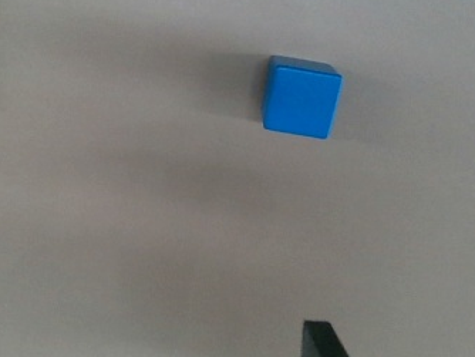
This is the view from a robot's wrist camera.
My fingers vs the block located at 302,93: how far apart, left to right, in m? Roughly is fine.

Roughly 0.10 m right.

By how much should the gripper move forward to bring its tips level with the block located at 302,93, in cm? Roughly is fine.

The block located at 302,93 is 25 cm ahead.

